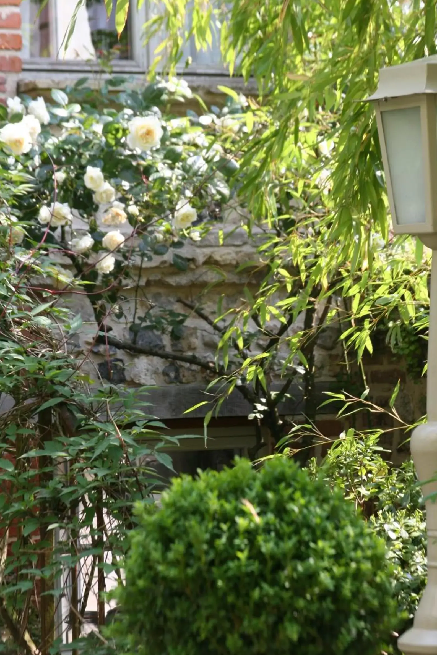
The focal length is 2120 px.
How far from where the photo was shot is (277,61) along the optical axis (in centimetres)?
652

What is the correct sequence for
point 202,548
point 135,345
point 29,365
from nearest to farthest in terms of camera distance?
point 202,548, point 29,365, point 135,345

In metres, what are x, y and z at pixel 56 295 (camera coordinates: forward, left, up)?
(6.97, 0.53, 0.11)

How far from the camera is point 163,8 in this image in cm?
1052

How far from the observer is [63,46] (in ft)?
23.3

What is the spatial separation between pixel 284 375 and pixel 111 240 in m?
1.21

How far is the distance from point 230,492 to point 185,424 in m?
6.39

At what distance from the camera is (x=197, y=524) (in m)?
3.41

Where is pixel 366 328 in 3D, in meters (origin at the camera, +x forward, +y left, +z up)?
(7.23, -0.50, 0.00)

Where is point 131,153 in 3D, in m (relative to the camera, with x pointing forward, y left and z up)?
(9.13, 0.38, 0.75)

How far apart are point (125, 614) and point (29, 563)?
2099mm

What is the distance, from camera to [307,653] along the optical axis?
3.36m

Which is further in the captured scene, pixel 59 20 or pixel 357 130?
pixel 59 20

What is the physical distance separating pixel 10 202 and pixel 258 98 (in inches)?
103

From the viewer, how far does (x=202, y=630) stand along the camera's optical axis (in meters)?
3.33

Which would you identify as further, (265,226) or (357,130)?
(265,226)

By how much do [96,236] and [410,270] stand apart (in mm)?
1874

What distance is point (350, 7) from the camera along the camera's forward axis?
590cm

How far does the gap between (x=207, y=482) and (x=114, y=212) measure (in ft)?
16.8

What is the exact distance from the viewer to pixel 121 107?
1030 cm

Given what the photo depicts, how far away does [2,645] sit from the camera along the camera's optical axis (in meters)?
5.40

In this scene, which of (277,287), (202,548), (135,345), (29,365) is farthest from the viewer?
(135,345)

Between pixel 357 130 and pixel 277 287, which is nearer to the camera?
pixel 357 130
